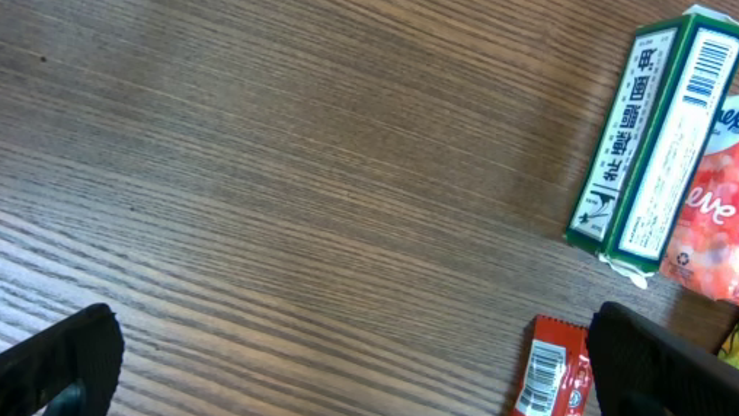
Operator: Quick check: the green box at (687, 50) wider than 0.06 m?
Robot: no
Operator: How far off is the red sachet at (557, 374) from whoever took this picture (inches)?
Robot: The distance between the lens and the red sachet at (557, 374) is 8.0 in.
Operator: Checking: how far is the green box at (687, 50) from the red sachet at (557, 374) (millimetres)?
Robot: Between the green box at (687, 50) and the red sachet at (557, 374), the distance is 141 mm.
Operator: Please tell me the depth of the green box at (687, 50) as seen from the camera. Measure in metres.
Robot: From the lens, the green box at (687, 50) is about 0.166 m away.
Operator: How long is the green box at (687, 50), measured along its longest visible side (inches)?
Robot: Physically, the green box at (687, 50) is about 3.8 in in length.
